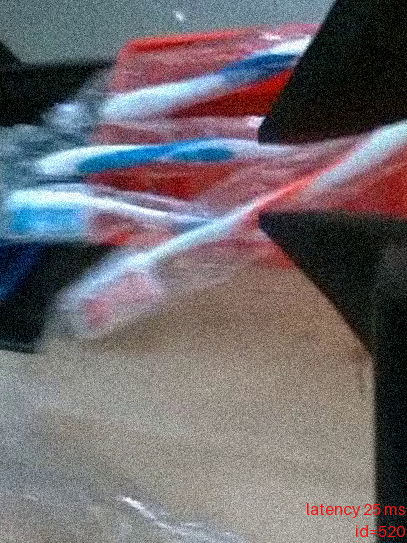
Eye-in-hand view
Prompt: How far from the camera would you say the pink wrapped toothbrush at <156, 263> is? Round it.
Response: 17 centimeters.

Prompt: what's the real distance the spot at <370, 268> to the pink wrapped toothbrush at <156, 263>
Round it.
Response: 12 centimeters.

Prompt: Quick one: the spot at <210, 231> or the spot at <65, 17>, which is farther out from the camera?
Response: The spot at <65, 17>.

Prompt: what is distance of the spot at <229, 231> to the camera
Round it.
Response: 17 centimeters.

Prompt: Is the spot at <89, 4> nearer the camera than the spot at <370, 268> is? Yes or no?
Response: No.

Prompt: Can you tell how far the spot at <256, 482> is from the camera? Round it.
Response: 20 centimeters.

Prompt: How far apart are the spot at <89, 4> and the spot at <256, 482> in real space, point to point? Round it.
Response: 191 centimeters.

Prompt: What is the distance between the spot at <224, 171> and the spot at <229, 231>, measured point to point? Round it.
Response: 3 centimeters.

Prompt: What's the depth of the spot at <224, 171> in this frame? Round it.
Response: 19 centimeters.

